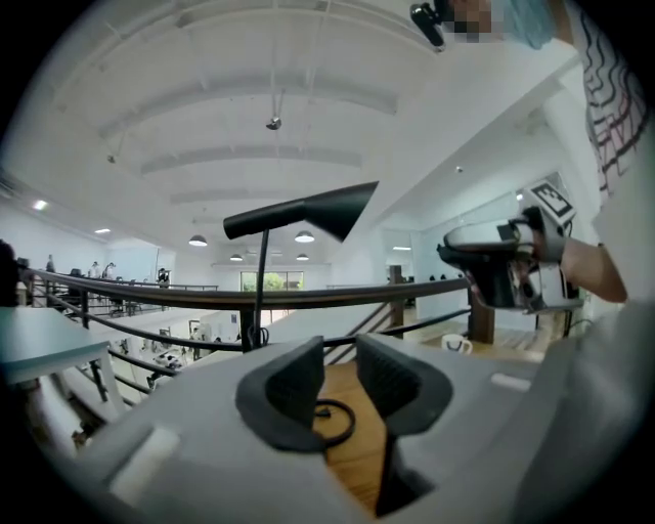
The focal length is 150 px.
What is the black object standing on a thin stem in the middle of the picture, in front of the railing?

A black desk lamp

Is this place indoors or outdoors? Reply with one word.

Indoors

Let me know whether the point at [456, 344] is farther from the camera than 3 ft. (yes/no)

no

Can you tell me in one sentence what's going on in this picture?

A fisheye view from a gripper shows its dark jaws in front of a black lamp and a railing in a bright white hall with an arched ceiling, while a person on the right holds a similar-looking device.

